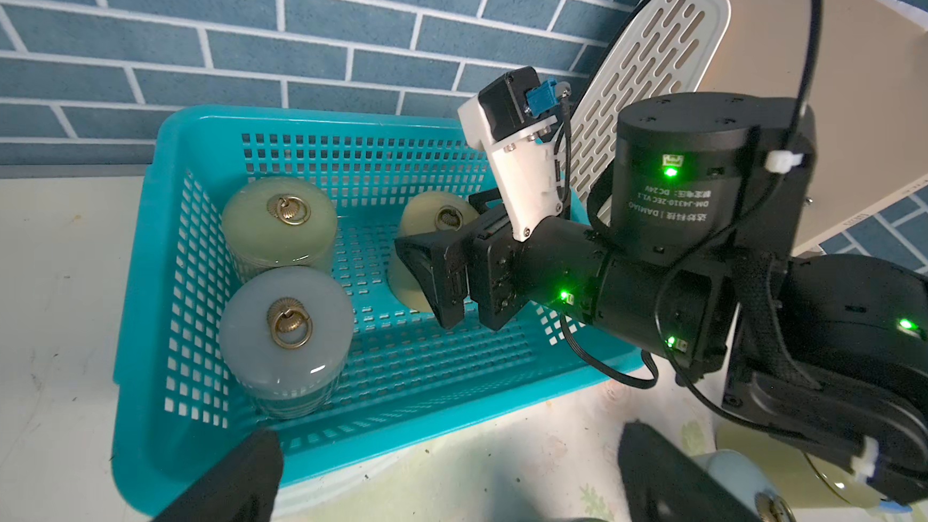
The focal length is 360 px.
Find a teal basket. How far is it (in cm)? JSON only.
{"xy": [427, 379], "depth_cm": 32.6}
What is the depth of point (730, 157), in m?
0.126
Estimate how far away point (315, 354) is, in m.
0.223
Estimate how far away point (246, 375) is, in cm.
20.9
